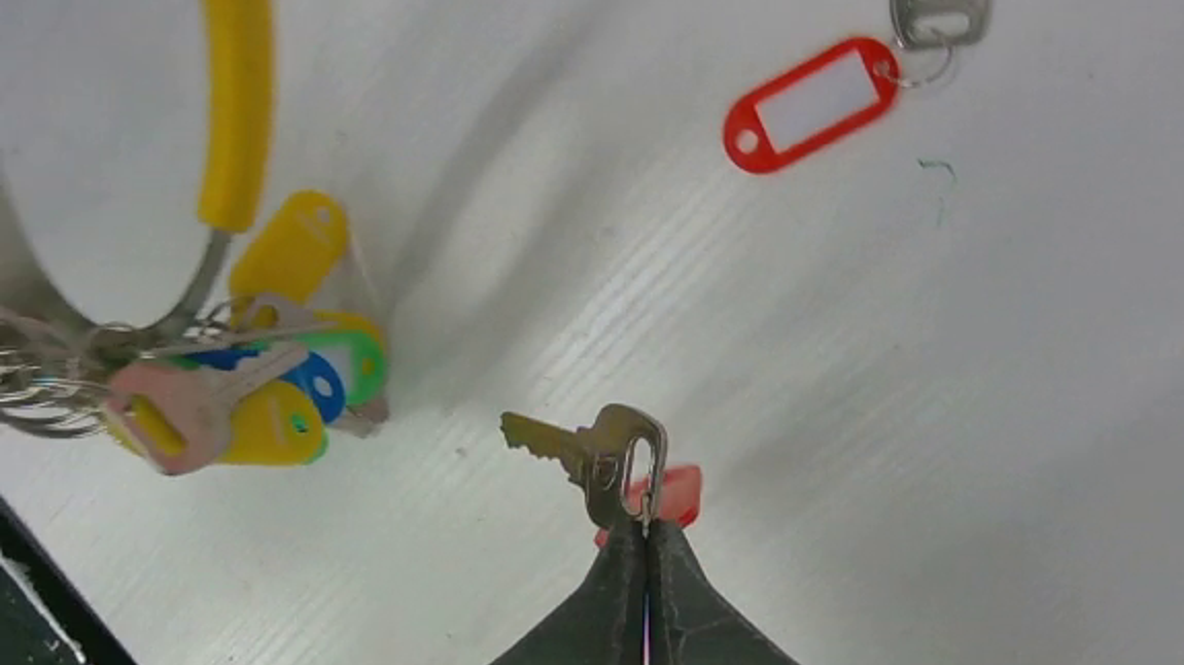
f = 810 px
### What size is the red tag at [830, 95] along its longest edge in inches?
1.9 in

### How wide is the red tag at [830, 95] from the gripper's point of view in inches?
0.8 in

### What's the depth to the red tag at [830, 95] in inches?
8.3 in

